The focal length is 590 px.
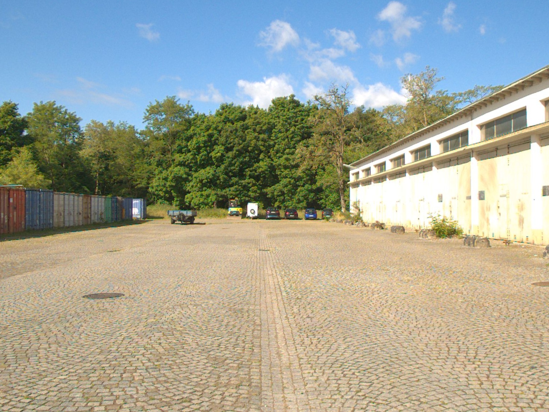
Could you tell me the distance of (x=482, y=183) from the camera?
2623 centimetres

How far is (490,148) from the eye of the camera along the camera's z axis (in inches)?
993

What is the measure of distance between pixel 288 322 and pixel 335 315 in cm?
77

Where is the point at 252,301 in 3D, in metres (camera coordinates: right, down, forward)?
(-0.39, 1.58, 10.31)

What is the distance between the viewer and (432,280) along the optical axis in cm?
1188

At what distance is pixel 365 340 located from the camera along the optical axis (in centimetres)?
701

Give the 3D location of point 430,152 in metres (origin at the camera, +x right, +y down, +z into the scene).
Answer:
(8.81, -2.84, 33.25)

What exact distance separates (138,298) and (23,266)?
28.7 ft

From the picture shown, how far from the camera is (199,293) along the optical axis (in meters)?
11.2

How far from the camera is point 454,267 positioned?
14303 mm

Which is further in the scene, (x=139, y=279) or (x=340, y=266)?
(x=340, y=266)

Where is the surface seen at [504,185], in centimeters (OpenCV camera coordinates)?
(929, -80, 2382)

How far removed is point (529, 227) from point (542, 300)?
45.1 ft

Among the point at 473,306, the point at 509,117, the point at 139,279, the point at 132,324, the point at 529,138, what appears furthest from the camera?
the point at 509,117

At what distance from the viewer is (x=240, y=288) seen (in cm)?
1181

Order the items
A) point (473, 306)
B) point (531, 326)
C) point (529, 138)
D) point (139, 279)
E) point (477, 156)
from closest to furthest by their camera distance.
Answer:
point (531, 326) < point (473, 306) < point (139, 279) < point (529, 138) < point (477, 156)

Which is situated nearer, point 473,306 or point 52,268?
point 473,306

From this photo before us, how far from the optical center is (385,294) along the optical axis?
10.4 metres

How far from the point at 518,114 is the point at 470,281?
13050 mm

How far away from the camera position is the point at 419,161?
114ft

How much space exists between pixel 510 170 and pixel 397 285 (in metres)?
14.1

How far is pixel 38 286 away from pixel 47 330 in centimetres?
519

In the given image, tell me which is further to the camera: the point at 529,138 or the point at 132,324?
the point at 529,138
